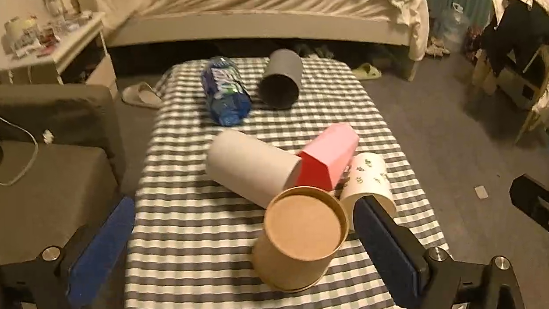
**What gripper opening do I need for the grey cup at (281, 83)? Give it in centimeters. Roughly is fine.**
6 centimeters

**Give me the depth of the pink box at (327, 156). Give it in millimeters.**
303 millimeters

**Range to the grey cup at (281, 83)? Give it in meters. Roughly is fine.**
0.44 meters

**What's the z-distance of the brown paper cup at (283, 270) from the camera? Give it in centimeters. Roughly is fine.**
21 centimeters

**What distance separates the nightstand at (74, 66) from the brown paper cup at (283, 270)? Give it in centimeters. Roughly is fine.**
133 centimeters

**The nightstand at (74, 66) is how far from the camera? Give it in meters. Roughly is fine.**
1.13 meters

